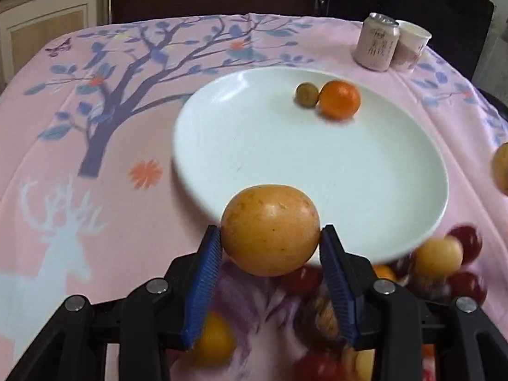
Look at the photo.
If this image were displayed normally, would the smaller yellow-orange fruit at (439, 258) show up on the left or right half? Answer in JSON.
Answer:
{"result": "right"}
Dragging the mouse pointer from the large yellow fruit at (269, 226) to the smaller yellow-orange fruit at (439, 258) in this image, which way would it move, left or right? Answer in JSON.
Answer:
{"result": "right"}
